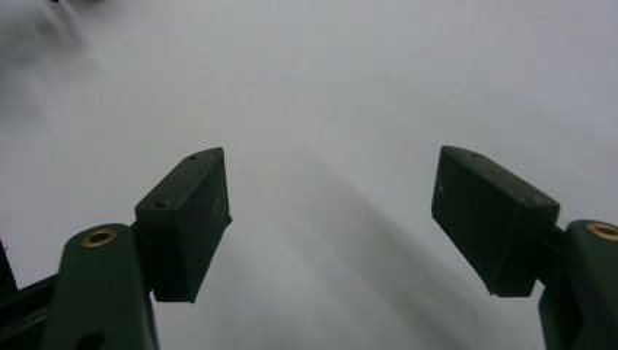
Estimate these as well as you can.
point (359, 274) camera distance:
5 inches
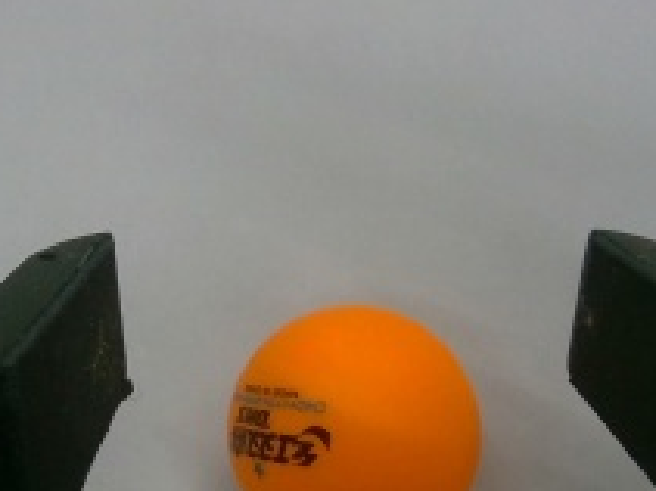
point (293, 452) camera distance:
4 inches
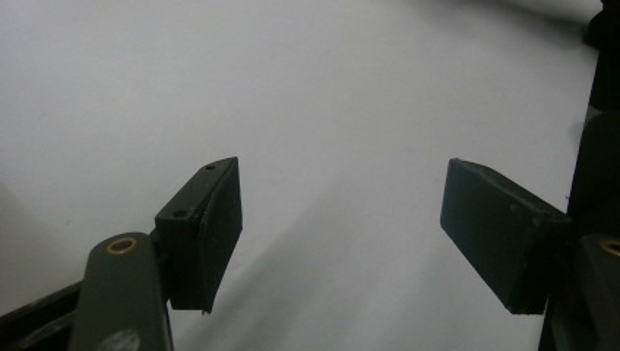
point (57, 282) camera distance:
5 inches
